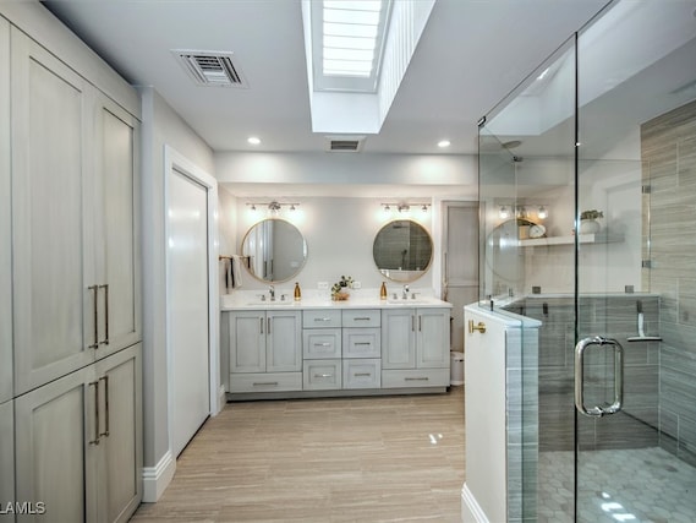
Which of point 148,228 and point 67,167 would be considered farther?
point 148,228

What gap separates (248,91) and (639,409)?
3157mm

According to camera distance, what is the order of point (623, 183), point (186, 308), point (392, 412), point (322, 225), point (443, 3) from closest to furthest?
1. point (443, 3)
2. point (623, 183)
3. point (186, 308)
4. point (392, 412)
5. point (322, 225)

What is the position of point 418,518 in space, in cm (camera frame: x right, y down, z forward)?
(39, 142, 187)

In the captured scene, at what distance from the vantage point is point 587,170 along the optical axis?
77.1 inches

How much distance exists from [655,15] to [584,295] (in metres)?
1.32

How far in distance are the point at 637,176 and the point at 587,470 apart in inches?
70.0

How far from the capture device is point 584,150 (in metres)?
1.90

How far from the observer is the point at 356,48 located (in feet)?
7.32

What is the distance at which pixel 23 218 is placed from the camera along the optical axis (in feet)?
3.95

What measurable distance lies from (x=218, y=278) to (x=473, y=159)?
9.23ft

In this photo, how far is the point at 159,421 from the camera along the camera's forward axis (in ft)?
6.92

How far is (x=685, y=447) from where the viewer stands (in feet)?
6.55

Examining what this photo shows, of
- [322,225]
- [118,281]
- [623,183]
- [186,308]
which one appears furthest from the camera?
[322,225]

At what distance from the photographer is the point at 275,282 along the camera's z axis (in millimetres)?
4000

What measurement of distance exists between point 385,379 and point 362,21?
3.06 metres

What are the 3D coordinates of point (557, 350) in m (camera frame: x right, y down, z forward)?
(1.10, 0.47, 1.77)

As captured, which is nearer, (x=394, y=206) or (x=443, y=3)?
(x=443, y=3)

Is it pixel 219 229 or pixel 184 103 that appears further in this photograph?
pixel 219 229

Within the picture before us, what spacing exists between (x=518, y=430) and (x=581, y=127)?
64.5 inches

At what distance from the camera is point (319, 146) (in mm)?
3139

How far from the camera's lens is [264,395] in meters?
3.50

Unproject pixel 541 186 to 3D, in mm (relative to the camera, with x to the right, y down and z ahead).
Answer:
(1161, -447, 2014)
